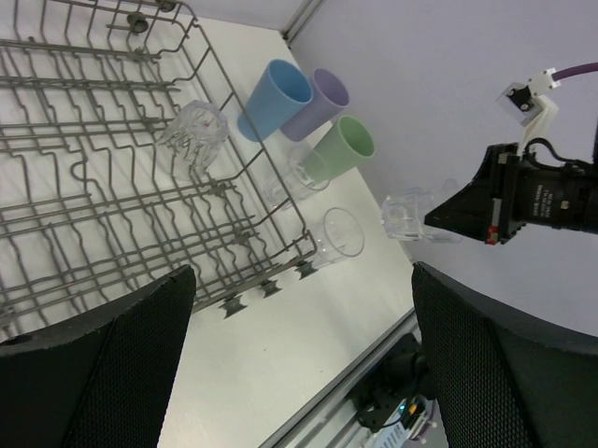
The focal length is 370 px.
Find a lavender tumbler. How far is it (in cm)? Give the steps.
Position in the image: (331, 95)
Edge pixels: (300, 140), (336, 78)
Size in the image = sqrt((336 - 300)**2 + (140 - 78)**2) = 72 px
True size ~ 13.3 cm
Distance from the camera = focal length * true size / size in the image = 370 * 13.3 / 72 = 68.3 cm
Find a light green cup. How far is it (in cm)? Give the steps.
Position in the image: (346, 147)
Edge pixels: (322, 137), (353, 167)
Size in the image = sqrt((353 - 322)**2 + (167 - 137)**2) = 43 px
True size ~ 7.4 cm
Distance from the camera = focal length * true size / size in the image = 370 * 7.4 / 43 = 63.7 cm
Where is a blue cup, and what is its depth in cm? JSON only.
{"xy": [287, 79], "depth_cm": 61.7}
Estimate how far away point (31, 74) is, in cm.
46.1
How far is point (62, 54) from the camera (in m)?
0.50
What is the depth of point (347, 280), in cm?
65.1
